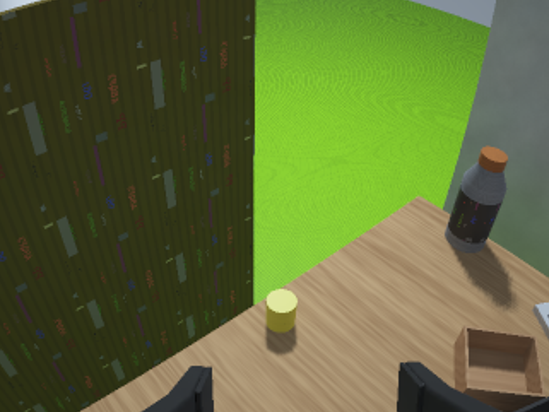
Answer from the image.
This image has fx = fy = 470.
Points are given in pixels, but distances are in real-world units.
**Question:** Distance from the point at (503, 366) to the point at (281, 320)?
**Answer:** 21 centimeters

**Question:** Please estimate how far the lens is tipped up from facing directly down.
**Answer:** 52°

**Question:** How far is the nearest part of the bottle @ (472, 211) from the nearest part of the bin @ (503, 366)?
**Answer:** 13 centimeters

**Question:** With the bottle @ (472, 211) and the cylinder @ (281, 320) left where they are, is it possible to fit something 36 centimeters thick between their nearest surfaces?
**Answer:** no

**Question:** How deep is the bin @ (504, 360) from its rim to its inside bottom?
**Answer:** 3 centimeters

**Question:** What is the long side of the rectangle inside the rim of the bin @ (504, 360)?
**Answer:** 7 centimeters

